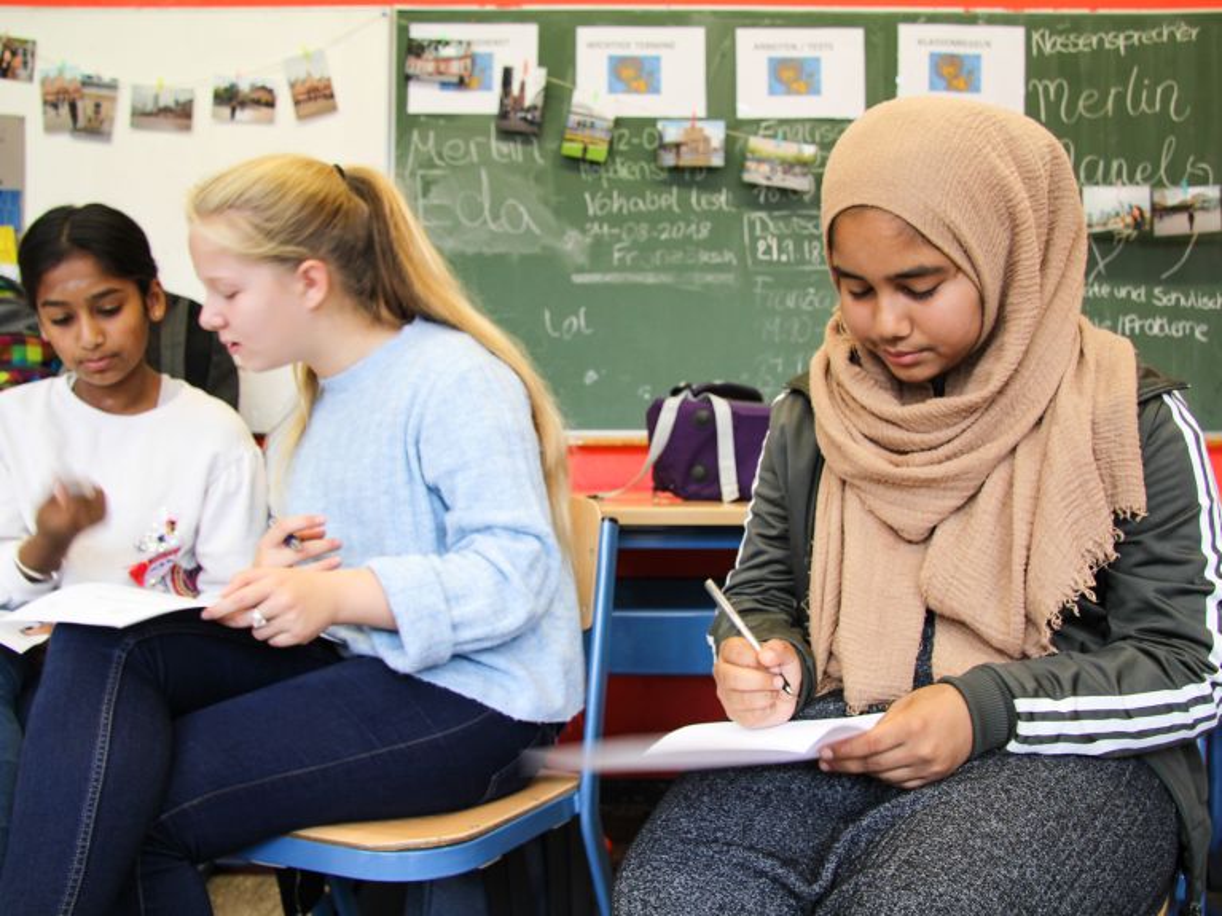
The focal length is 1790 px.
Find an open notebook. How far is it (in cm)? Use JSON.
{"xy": [711, 744], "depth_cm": 190.5}
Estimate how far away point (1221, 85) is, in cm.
377.8
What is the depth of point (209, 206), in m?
2.38
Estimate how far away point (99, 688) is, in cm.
212.0
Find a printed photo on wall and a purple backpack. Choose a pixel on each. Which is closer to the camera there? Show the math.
Printed photo on wall: pixel (800, 72), depth ≈ 377.8 cm
Purple backpack: pixel (706, 440), depth ≈ 324.8 cm
Depths: 324.8 < 377.8
Closer: purple backpack
